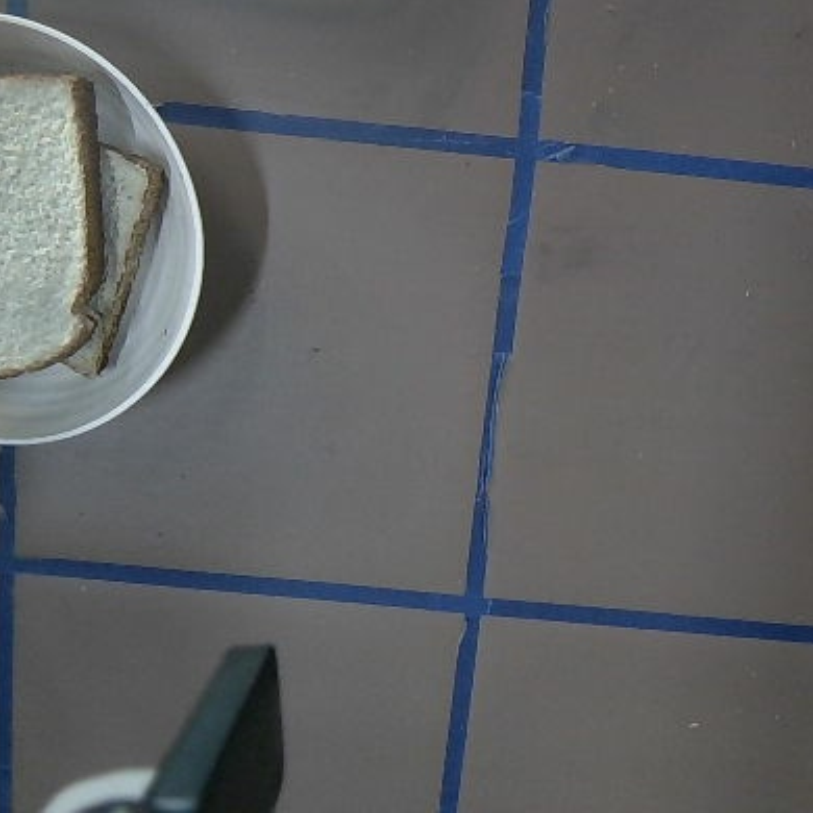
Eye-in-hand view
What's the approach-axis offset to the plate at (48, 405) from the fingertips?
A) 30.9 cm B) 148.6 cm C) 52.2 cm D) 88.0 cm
A
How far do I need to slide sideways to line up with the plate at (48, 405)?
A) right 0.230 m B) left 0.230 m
B
